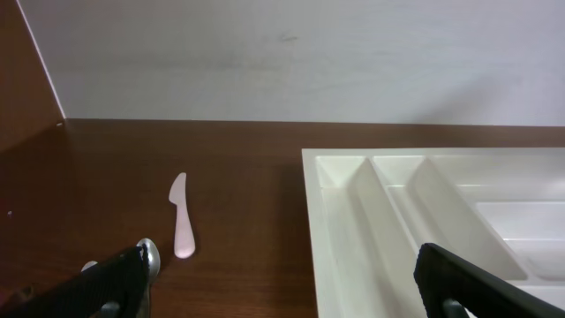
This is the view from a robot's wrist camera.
Tell me the distance between the camera and the pale plastic utensil located at [185, 246]. Report lengths in millimeters. Just the number.

308

how far left or right do the fingers have to go to be in line with the pale plastic utensil located at [185, 246]
Report lengths in millimeters.

left by 105

